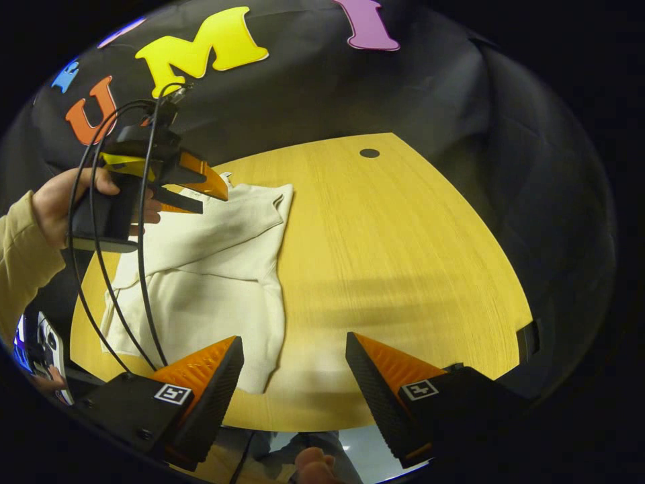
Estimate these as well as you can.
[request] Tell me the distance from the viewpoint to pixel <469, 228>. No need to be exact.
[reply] That's 0.33 meters.
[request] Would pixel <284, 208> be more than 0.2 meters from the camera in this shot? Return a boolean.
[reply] true
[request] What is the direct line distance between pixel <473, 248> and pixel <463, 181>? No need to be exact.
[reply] I'd say 0.62 meters.
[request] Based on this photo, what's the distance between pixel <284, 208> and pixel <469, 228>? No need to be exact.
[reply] Best guess: 0.36 meters.
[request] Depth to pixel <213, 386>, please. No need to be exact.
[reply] It's 0.07 meters away.
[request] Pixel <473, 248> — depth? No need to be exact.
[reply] Maybe 0.30 meters.
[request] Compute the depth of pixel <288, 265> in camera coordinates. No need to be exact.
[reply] It's about 0.33 meters away.
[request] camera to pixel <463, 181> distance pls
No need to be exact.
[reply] 0.73 meters, roughly.
